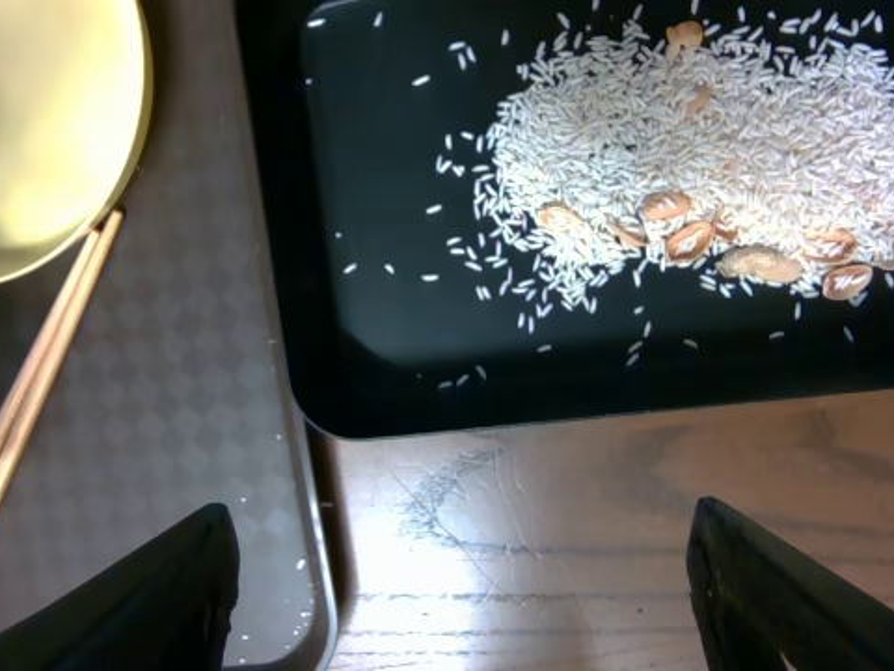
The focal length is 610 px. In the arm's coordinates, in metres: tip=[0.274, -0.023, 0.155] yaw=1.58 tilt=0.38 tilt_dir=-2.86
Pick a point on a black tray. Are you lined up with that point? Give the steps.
Black tray: at (392, 334)
Spot straight below the gripper: (492, 390)
Gap right in the image: about -0.044 m
Gap up in the image: about 0.022 m
Image right, in the arm's axes = (cos(yaw), sin(yaw)) = (cos(1.58), sin(1.58)) = (-0.009, 1.000)
Image up, in the arm's axes = (-sin(yaw), cos(yaw)) = (-1.000, -0.009)
Move = gap right * image right + gap up * image up = -0.044 * (-0.009, 1.000) + 0.022 * (-1.000, -0.009) = (-0.022, -0.044) m
New position = tip + move = (0.274, -0.023) + (-0.022, -0.044) = (0.252, -0.067) m
Length of the move = sqrt((-0.022)^2 + (-0.044)^2) = 0.049 m
Lined up (within 0.02 m)? 0.049 >= 0.02, so no
